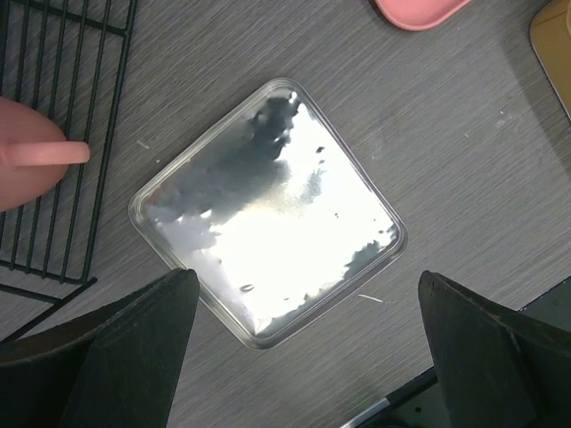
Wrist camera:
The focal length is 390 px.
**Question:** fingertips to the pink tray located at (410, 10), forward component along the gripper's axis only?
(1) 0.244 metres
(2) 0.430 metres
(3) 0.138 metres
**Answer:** (1)

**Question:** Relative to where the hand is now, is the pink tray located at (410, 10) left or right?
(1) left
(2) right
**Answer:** (2)

